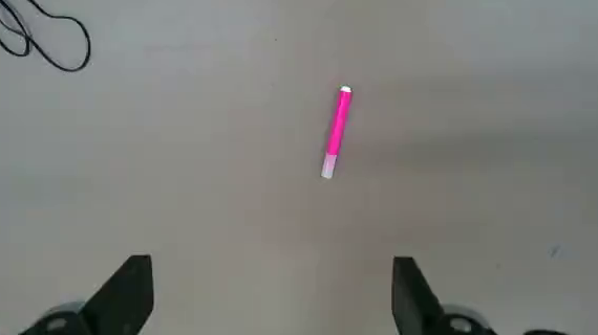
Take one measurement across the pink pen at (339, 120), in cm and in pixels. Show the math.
Physical span ~ 13.3 cm
Opposite edges: (326, 178), (347, 86)
Apparent span = sqrt((347 - 326)**2 + (178 - 86)**2) = 94 px
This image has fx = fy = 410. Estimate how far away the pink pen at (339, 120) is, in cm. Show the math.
Depth = focal length * physical span / apparent span = 410 * 13.3 / 94 = 58.0 cm
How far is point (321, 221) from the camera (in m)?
0.602
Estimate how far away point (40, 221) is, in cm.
62.2
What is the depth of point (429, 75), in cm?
55.8
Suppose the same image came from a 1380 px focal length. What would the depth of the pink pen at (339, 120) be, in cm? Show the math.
Depth = focal length * physical span / apparent span = 1380 * 13.3 / 94 = 195.3 cm
